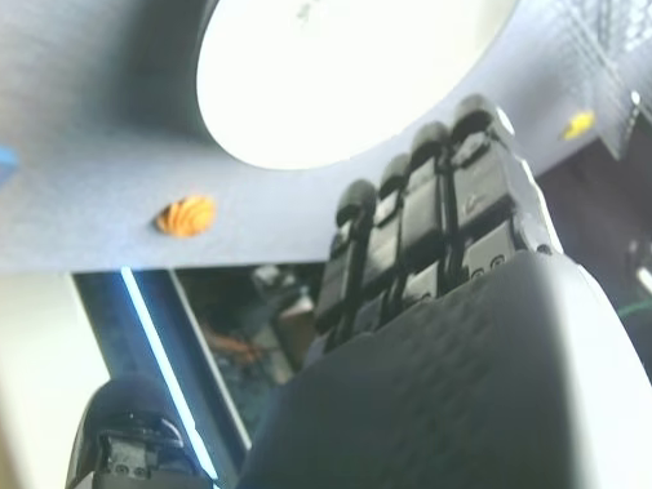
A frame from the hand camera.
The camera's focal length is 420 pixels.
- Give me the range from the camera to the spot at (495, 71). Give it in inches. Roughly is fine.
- It's roughly 15 inches from the lens.
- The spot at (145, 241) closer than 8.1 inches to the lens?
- No.
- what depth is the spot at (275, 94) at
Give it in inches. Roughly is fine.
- About 9 inches.
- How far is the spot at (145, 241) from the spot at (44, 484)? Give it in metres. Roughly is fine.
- Approximately 0.33 metres.
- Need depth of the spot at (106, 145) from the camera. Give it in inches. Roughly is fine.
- Around 9 inches.
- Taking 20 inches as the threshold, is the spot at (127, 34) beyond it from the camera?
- No.
